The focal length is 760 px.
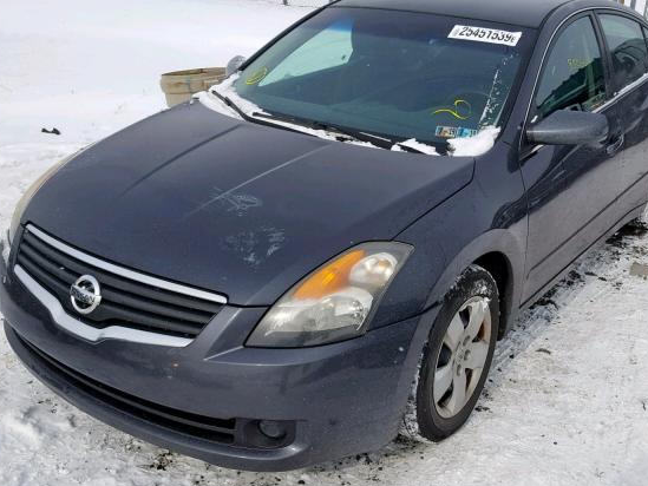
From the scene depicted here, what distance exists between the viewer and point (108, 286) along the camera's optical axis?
7.98 ft

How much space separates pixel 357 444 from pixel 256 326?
54 cm

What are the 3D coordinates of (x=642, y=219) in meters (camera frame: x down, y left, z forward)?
(-0.15, -2.14, 5.05)

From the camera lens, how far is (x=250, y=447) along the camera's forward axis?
7.76ft

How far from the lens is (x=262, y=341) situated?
2.28 metres

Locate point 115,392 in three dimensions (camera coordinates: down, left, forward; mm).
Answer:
(489, 683, 2501)

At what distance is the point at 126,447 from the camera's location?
280 centimetres

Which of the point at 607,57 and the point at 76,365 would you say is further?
the point at 607,57

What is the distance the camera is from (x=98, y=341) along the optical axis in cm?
240

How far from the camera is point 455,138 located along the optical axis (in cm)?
311

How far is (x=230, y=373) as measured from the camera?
7.39 ft

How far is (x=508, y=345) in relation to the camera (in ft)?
11.9

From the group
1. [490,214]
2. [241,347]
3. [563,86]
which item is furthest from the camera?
[563,86]

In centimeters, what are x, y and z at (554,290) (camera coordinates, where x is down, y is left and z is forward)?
(27, -129, 424)

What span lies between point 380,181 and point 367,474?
106 cm

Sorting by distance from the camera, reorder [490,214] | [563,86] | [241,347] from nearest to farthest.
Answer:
1. [241,347]
2. [490,214]
3. [563,86]

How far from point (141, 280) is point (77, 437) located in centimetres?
83

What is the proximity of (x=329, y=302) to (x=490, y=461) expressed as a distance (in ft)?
3.22

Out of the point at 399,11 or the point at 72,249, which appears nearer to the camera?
the point at 72,249

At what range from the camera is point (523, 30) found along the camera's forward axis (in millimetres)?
3492

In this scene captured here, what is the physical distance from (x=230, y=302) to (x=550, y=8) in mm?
2384

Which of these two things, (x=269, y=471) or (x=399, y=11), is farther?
(x=399, y=11)

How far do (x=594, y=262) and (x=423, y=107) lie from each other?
1970 millimetres
